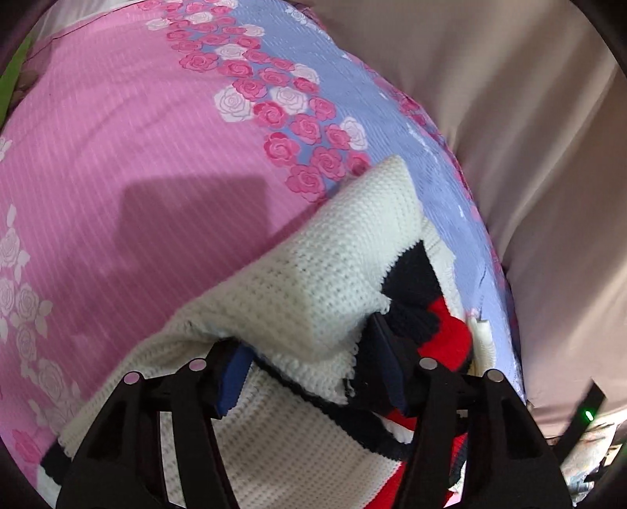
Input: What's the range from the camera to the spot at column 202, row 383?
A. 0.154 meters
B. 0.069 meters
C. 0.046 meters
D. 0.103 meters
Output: B
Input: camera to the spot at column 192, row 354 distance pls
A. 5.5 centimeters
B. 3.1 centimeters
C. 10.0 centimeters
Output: C
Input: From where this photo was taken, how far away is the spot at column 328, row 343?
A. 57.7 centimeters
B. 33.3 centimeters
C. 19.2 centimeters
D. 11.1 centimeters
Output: D
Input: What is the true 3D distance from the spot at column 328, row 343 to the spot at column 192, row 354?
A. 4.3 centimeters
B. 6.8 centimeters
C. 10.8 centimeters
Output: B
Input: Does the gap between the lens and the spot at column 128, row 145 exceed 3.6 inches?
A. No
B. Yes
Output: B
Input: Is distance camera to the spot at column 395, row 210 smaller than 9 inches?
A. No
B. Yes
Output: B
